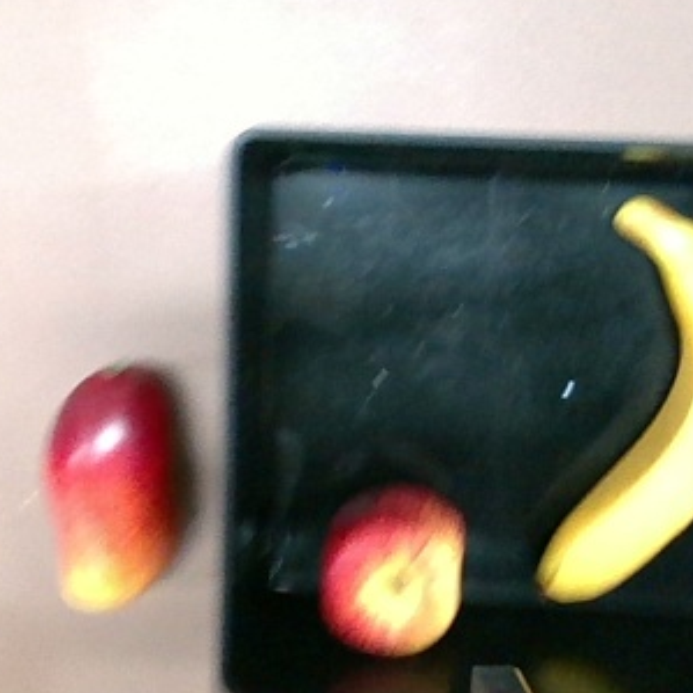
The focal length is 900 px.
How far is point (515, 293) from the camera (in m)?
0.432
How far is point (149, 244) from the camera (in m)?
0.441
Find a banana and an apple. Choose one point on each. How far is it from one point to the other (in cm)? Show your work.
Banana: at (682, 457), depth ≈ 41.7 cm
Apple: at (392, 543), depth ≈ 40.9 cm
Gap across the image ≈ 14.1 cm
Depth gap = 41.7 - 40.9 = 0.8 cm
Total distance = √(gap across the image² + depth gap²) = √(14.1² + 0.8²) = 14.1 cm
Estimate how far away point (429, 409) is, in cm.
44.8
